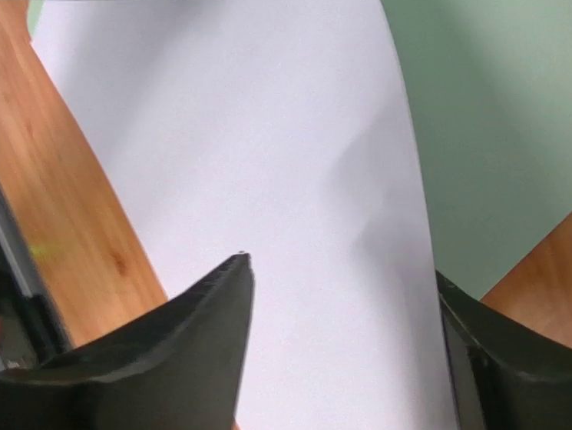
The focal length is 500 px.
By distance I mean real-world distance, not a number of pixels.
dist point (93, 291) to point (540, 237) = 301 millimeters.
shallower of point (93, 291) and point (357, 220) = Point (357, 220).
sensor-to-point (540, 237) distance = 141 millimeters.
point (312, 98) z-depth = 187 millimeters.
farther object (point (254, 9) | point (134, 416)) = Point (254, 9).
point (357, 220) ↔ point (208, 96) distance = 95 millimeters.
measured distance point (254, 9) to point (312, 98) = 46 millimeters.
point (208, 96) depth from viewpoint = 229 millimeters.
